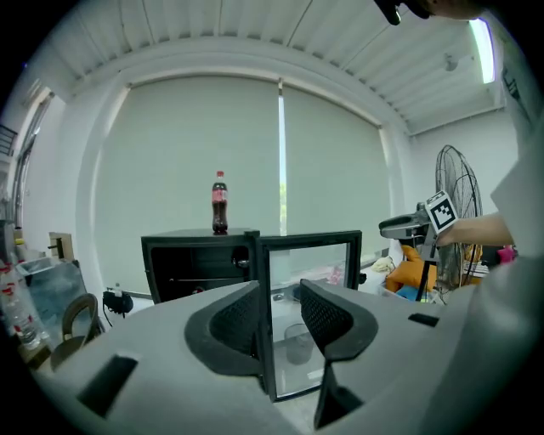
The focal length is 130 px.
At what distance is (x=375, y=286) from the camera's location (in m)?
1.163

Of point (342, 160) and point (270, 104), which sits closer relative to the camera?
point (270, 104)

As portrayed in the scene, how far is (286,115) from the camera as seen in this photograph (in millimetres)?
1044

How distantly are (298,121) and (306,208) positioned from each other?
878 millimetres

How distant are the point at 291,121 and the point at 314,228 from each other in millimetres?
1053

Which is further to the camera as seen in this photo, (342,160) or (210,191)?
(342,160)

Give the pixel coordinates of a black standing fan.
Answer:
(456, 191)

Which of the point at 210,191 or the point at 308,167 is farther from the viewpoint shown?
the point at 308,167

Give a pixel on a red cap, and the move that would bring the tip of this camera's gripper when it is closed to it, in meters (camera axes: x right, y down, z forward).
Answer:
(220, 174), offset (-0.231, -0.232, 0.380)

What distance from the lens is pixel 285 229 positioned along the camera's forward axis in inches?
41.45

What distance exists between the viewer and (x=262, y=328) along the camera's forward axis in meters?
0.344

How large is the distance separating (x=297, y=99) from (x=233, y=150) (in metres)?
0.943

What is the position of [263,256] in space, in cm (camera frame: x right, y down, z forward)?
(-3.4, 10.7, 35.2)

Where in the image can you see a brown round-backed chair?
(75, 316)

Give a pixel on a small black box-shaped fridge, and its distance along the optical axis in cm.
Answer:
(196,263), 60.3 cm

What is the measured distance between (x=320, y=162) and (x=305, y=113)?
0.574 meters

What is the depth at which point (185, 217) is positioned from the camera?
824mm

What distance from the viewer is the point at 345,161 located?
1256mm

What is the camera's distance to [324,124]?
1.178 m

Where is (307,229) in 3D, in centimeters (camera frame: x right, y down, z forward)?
(28.4, 10.4, 111.4)

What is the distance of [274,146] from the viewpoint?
101.4cm
